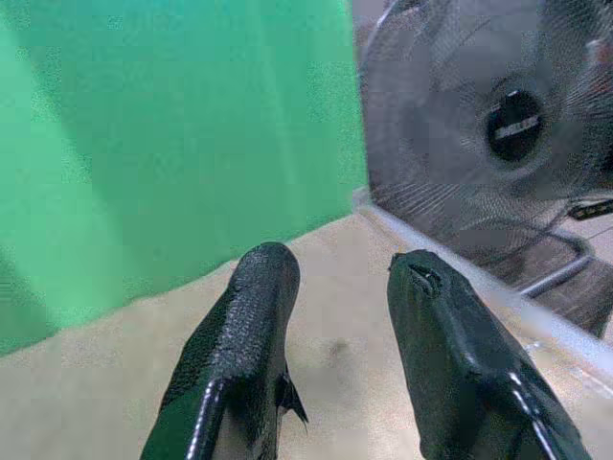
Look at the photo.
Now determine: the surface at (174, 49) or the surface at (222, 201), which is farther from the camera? The farther one is the surface at (222, 201).
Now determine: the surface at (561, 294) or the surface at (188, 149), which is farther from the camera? The farther one is the surface at (561, 294).
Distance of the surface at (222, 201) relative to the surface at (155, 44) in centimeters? 14.4 cm or so.
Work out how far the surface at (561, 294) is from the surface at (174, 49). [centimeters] I'd say 63.6 cm.
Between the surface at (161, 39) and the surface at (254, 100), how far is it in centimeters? It comes to 8.8 cm.
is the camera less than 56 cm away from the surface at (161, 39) Yes
